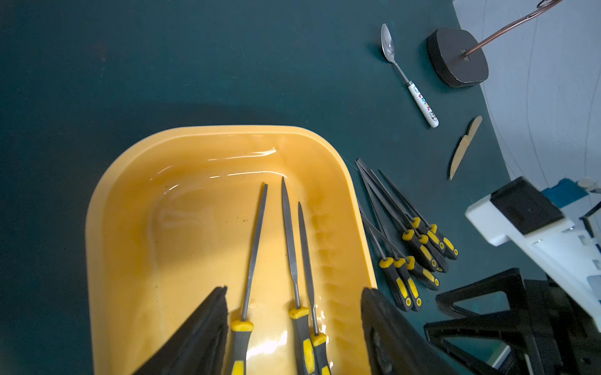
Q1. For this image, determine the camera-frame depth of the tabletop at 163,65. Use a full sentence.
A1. The distance from the camera to the tabletop at 163,65 is 187 millimeters.

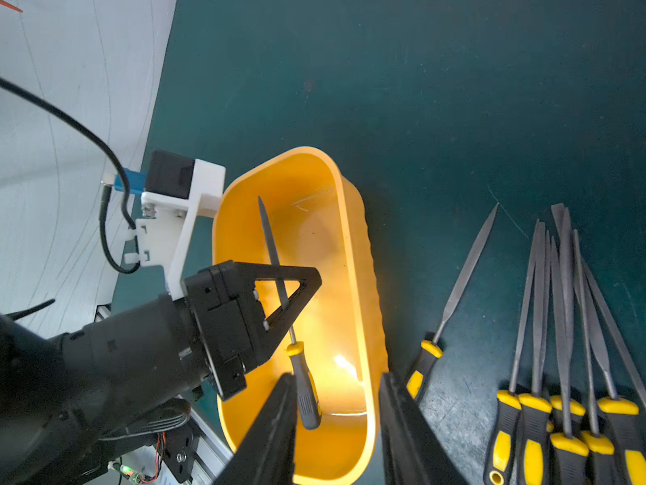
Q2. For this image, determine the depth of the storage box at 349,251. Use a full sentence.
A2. The distance from the camera to the storage box at 349,251 is 205 millimeters.

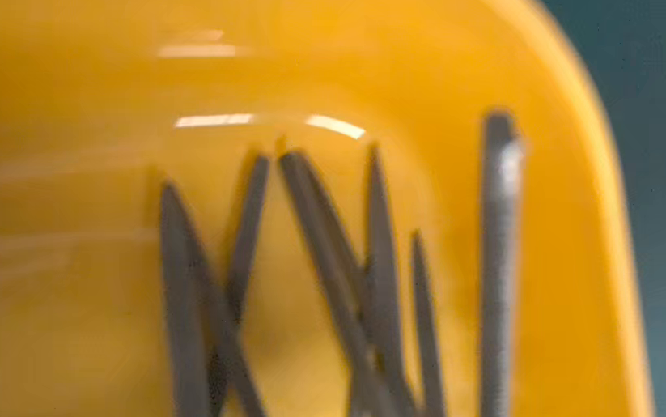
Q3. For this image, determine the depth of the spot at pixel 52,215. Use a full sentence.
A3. The distance from the camera to the spot at pixel 52,215 is 133 millimeters.

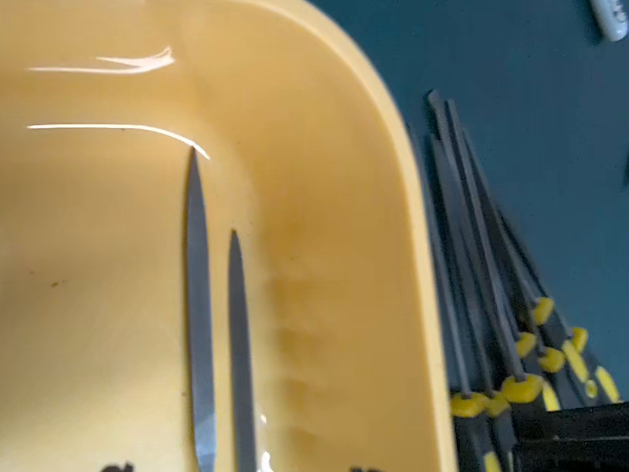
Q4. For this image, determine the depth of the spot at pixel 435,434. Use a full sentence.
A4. The distance from the camera to the spot at pixel 435,434 is 127 millimeters.

